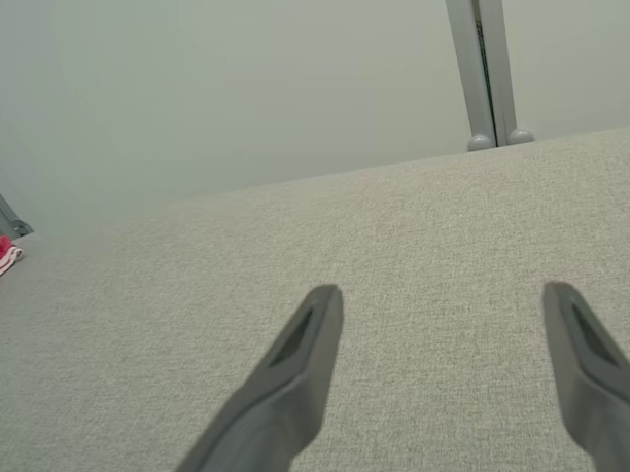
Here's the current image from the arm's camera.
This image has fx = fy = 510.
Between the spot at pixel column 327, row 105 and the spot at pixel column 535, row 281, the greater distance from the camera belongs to the spot at pixel column 327, row 105.
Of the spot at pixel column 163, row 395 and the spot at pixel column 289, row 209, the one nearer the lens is the spot at pixel column 163, row 395.
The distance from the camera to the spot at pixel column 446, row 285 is 0.297 m.
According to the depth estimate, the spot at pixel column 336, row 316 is 0.103 m from the camera.
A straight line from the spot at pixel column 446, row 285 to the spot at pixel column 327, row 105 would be 0.603 m long.
